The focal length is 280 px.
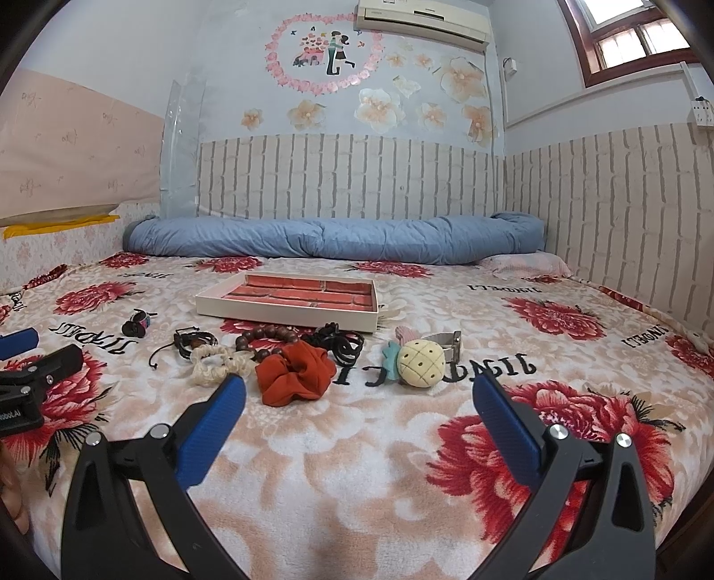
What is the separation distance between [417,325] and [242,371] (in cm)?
30.9

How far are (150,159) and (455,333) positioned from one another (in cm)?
169.1

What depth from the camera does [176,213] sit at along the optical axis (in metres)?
1.355

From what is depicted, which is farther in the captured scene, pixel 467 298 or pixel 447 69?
pixel 447 69

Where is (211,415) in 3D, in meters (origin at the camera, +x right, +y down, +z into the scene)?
(-0.049, 0.041, 0.076)

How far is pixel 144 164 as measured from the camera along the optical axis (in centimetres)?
104.1

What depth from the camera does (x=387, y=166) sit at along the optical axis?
54.93 inches

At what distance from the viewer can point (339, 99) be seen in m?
1.267

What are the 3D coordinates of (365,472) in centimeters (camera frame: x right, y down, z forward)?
(0.5, 13.4, 17.4)

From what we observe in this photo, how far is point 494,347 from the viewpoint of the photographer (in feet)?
1.306

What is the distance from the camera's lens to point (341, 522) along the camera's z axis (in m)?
0.129

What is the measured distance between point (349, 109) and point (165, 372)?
1.527m

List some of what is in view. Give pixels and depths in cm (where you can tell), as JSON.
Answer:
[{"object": "bedspread", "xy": [357, 469], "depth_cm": 17.7}, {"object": "black hair tie", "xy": [339, 341]}, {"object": "pink pillow", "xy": [522, 266], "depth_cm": 96.4}, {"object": "orange scrunchie", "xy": [297, 368], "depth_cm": 26.6}, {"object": "pineapple clip", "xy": [420, 362], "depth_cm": 29.3}]

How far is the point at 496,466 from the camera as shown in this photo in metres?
0.167

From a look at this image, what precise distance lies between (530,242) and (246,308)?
113.3 cm

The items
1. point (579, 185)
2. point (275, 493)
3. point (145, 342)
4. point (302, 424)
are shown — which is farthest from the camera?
point (579, 185)

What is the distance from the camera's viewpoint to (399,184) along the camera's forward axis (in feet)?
4.684

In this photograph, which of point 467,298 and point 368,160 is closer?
point 467,298
